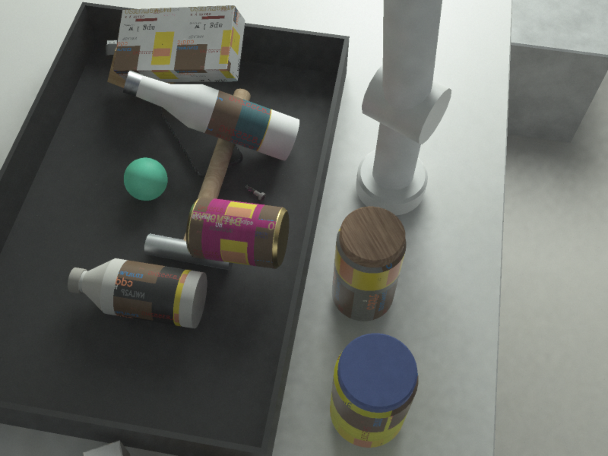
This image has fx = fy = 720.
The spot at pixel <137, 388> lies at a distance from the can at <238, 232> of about 21 cm.
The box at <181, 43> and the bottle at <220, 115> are 12 cm apart.
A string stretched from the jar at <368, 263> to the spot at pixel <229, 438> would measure 25 cm.
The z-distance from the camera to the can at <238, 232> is 83 cm.
